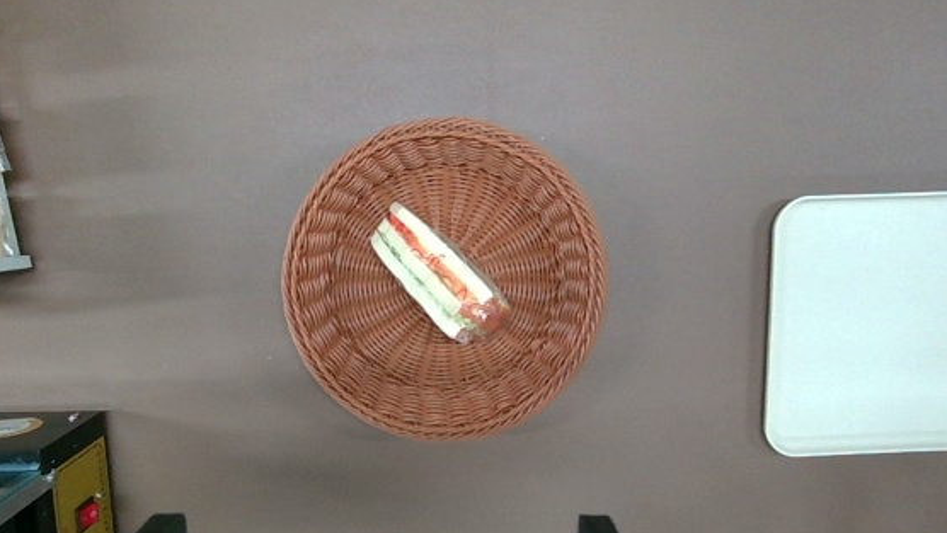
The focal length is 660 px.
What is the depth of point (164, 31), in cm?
58.2
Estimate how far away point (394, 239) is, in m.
0.567
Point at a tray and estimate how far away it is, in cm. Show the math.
Pixel: (872, 280)
Edge pixels: (871, 194), (871, 452)
Span in pixels = 452 - 194 = 258 px
True span ≈ 25.2 cm
Distance from the camera = focal length · true span / span in pixels = 660 · 25.2 / 258 = 64.5 cm
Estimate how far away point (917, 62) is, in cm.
59.7
